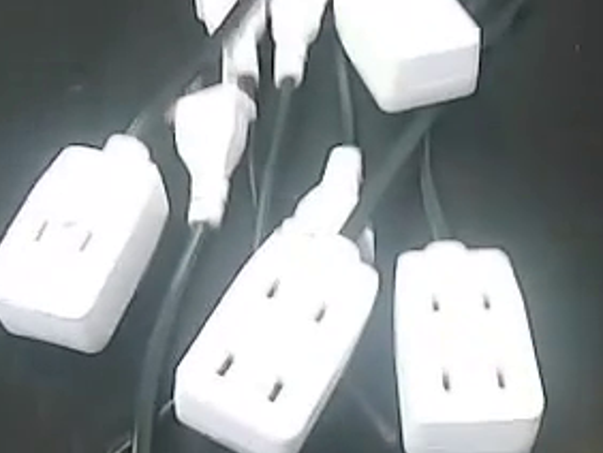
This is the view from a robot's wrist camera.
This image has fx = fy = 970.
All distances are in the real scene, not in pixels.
1. Can you estimate how far pixel <398, 219> is from pixel <37, 159>? Tell me briefly.
Estimated: 10.6 centimetres.
2. I'm wondering how far pixel <167, 193> is from pixel <595, 449>. Tell me briefly.
~13.1 centimetres
3. What's the straight distance from pixel <3, 449> over to pixel <405, 212>? Tell me briefly.
It comes to 11.9 centimetres.
4. Is pixel <3, 449> more remote from the camera than pixel <5, 75>?
No
